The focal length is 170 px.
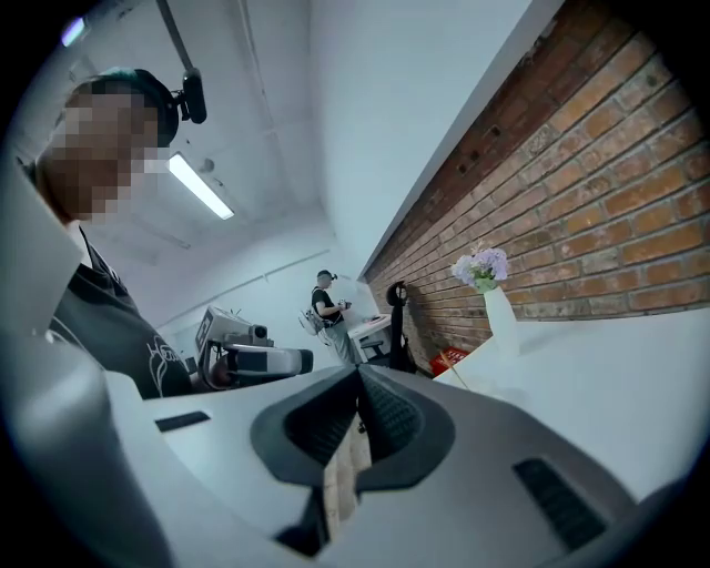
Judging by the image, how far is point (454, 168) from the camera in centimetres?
54.7

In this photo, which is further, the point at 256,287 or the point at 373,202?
the point at 256,287

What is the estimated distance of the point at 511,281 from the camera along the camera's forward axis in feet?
1.63

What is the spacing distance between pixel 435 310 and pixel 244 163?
2722mm

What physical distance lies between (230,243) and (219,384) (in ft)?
11.82

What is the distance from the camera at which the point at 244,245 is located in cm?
281.7

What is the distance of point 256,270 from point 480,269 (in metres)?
3.24

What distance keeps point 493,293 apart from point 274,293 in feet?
9.93

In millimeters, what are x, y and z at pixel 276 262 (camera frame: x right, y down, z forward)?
(-1453, -367, 2872)

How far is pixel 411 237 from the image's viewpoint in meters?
1.09

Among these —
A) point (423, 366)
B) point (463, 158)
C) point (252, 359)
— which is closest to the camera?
point (252, 359)

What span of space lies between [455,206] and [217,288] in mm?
3682

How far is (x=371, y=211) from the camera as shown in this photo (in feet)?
3.85

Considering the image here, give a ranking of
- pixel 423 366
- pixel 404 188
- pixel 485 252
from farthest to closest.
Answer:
pixel 423 366, pixel 404 188, pixel 485 252

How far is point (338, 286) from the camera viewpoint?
9.494ft

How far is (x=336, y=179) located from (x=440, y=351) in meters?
1.93

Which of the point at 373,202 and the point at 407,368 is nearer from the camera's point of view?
the point at 373,202

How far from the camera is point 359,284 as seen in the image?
2936mm

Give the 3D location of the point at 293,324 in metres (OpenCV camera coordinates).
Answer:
(-1.095, 0.731, 2.760)

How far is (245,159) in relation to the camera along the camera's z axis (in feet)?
5.31

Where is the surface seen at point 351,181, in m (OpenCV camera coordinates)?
(-0.046, -0.857, 1.292)

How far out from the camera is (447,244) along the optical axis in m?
0.78

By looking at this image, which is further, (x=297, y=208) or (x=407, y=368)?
(x=297, y=208)
